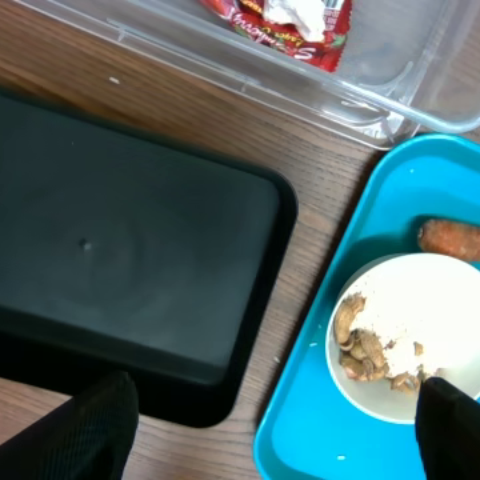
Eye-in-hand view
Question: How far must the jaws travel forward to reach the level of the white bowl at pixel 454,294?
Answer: Still 18.0 centimeters.

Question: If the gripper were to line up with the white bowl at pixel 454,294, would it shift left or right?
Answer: That's right.

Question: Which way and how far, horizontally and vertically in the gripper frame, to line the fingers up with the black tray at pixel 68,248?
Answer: Go 15.0 centimeters left and 6.9 centimeters down.

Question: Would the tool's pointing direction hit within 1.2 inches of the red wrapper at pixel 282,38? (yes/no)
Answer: no

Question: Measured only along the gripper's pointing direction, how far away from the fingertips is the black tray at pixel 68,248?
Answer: 20.5 centimeters ahead.

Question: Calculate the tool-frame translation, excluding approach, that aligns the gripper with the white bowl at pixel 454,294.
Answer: Shift 12.1 centimeters right and 9.1 centimeters down.

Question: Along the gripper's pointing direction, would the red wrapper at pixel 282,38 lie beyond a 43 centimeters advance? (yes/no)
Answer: no

